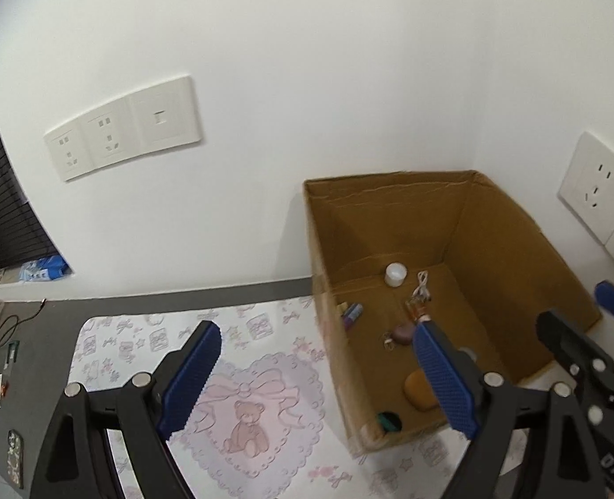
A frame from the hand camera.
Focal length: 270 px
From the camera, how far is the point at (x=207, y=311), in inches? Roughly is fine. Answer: Roughly 18 in.
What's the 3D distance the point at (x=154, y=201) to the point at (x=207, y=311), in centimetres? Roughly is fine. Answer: Roughly 22 cm.
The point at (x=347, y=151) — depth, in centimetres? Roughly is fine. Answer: Roughly 34 cm.
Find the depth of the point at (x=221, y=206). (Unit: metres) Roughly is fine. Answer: Roughly 0.38 m.
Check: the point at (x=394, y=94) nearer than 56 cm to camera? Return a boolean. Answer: True
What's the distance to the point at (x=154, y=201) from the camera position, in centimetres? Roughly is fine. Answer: Roughly 35 cm.
